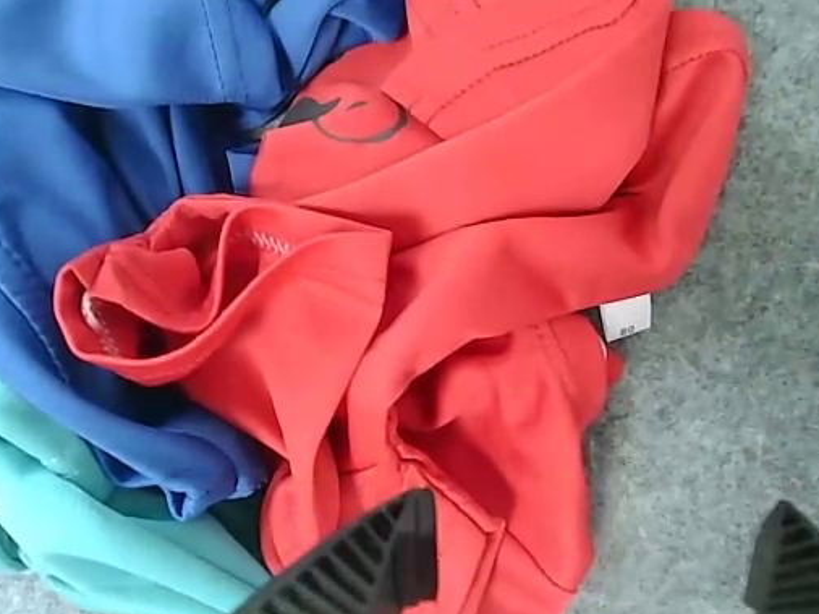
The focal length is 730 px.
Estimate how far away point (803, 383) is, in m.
0.23
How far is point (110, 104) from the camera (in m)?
0.20
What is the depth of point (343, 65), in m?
0.23
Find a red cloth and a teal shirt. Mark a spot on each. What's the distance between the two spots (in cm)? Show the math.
Red cloth: pixel (500, 172), depth ≈ 18.8 cm
Teal shirt: pixel (44, 512), depth ≈ 17.3 cm
Offset in the image plane ≈ 13.7 cm
Depth offset = 18.8 - 17.3 = 1.5 cm
Straight-line distance = √(offset in the image plane² + depth offset²) = √(13.7² + 1.5²) = 13.8 cm
